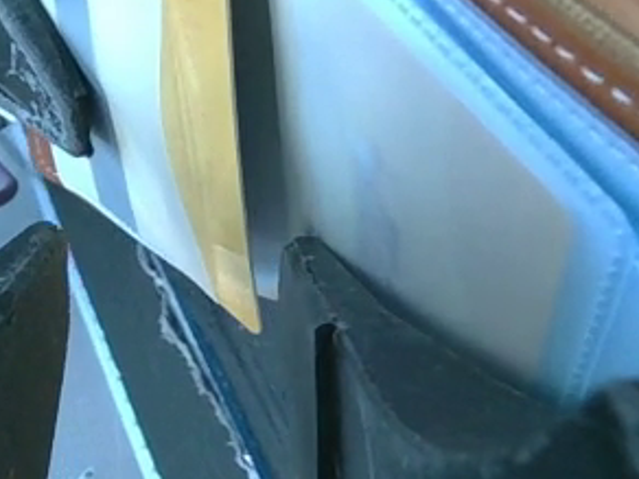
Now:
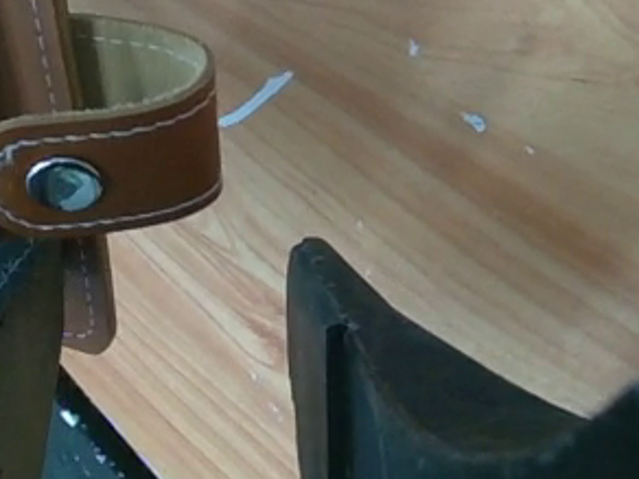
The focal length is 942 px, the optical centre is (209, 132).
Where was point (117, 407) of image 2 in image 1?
hidden
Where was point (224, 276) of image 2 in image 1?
hidden
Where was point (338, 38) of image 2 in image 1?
out of view
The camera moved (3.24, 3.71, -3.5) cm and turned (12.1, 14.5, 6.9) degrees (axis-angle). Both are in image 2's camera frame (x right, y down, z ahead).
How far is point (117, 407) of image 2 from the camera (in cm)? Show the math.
Same point in image 1: hidden, so can't triangulate
Depth: about 29.4 cm
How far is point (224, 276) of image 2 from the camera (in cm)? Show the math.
Same point in image 1: hidden, so can't triangulate
Depth: about 27.1 cm
